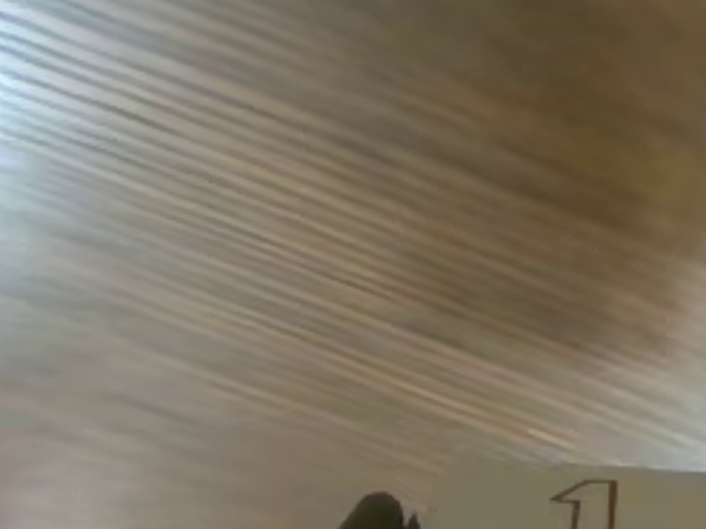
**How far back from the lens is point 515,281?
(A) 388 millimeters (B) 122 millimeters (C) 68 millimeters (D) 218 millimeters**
(B)

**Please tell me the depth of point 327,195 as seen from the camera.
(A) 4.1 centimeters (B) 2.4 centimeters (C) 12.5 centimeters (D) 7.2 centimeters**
(C)

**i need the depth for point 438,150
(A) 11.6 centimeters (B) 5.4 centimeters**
(A)

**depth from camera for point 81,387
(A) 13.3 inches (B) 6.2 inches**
(B)

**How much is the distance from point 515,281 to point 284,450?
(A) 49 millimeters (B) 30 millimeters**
(A)

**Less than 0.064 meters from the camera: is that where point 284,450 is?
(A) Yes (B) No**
(B)

